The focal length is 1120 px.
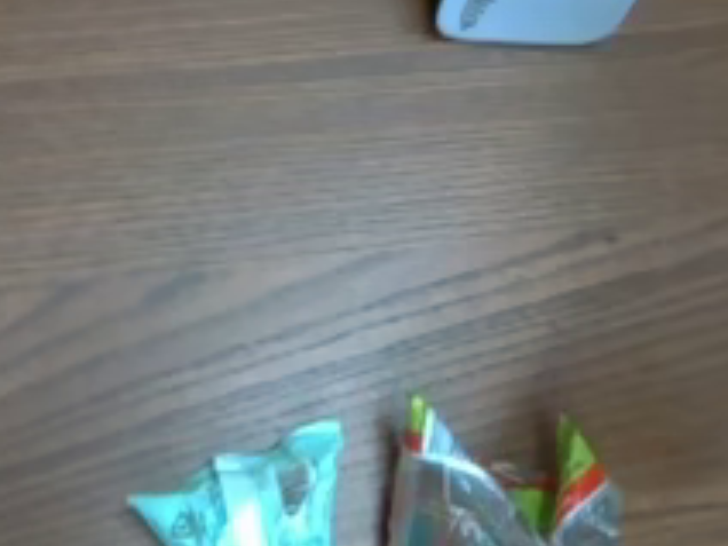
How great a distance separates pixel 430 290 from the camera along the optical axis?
19.56 inches

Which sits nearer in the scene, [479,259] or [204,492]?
[204,492]

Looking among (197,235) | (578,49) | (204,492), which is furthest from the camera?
(578,49)

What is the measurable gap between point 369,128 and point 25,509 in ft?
0.709

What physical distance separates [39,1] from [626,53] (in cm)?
27.6

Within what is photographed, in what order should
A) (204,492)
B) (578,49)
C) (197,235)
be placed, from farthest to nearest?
(578,49)
(197,235)
(204,492)

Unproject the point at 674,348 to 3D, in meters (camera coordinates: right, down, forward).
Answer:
(0.144, 0.035, 0.509)

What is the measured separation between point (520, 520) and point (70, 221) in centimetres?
22.2

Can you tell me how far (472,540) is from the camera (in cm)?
42.5

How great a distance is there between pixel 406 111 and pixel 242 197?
0.285 feet

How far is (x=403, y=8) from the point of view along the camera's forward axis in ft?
1.730

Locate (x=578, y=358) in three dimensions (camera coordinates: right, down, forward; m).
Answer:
(0.098, 0.039, 0.500)

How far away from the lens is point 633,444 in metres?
0.495

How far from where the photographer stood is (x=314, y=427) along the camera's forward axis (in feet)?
1.523

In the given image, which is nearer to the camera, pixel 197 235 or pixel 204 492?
pixel 204 492

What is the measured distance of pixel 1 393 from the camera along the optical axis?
1.503 ft

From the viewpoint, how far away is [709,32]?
21.76 inches

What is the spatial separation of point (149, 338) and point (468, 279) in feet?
0.462

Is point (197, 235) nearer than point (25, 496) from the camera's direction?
No

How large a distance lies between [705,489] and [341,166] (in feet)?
0.719

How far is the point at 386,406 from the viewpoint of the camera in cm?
48.2

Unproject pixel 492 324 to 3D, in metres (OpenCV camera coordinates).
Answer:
(0.058, 0.023, 0.498)

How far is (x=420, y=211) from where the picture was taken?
50.5cm
